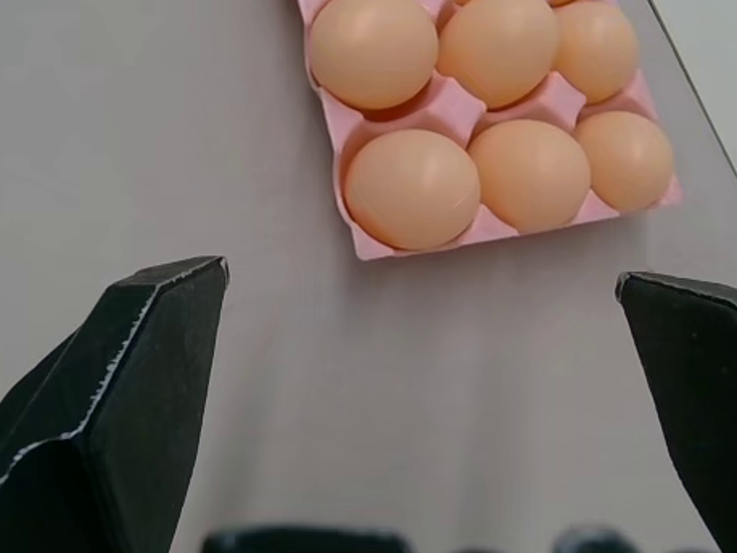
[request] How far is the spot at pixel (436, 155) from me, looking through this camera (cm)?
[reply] 19.7cm.
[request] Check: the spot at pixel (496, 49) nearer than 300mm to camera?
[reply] Yes.
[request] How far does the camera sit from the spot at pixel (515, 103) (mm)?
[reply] 230mm.
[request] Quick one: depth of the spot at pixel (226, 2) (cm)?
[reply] 23.8cm.
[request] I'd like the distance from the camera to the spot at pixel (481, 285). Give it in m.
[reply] 0.234m.
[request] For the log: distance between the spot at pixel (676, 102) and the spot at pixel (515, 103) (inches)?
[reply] 4.9in.
